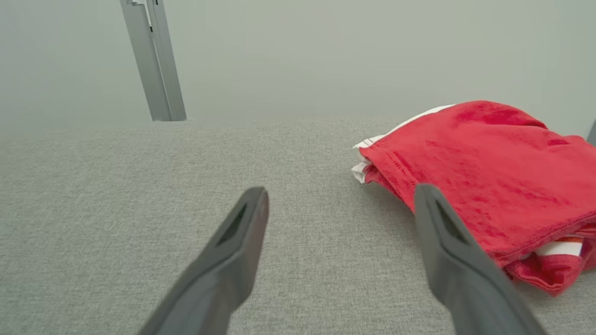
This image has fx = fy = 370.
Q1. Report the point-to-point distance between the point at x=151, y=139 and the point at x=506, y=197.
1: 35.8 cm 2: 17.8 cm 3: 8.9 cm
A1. 1: 35.8 cm

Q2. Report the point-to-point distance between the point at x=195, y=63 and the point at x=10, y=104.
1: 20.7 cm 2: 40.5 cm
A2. 2: 40.5 cm

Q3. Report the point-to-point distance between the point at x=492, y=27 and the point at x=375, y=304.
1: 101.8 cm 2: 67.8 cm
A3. 2: 67.8 cm

